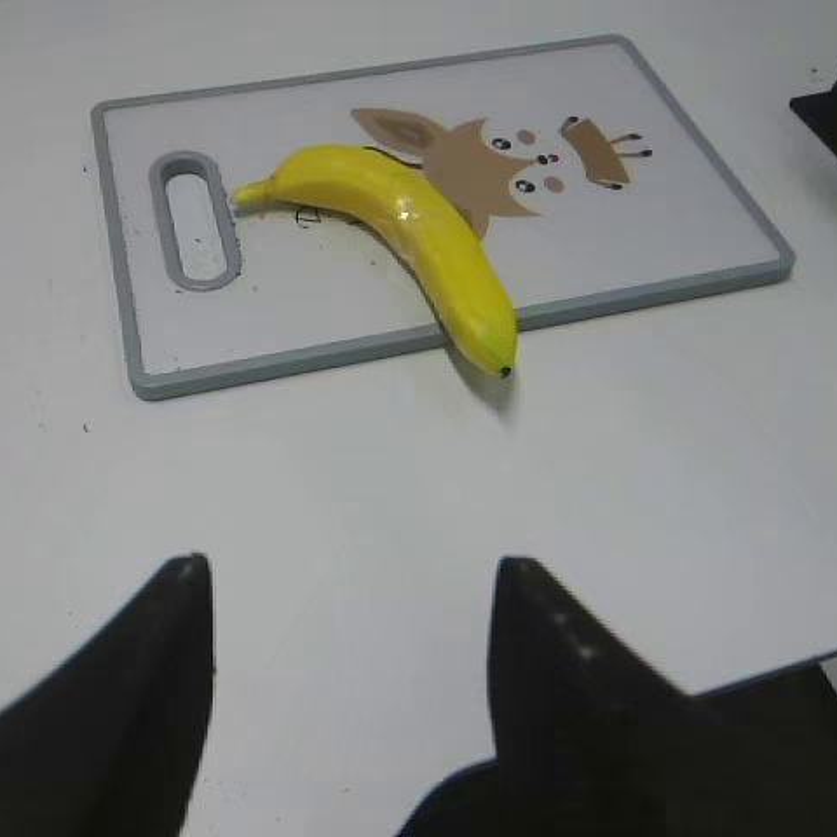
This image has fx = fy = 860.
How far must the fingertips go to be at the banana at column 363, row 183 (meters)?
About 0.376 meters.
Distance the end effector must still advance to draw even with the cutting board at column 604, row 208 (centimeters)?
About 40.9 centimeters.
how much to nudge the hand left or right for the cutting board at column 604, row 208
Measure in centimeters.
Right 15.4 centimeters.
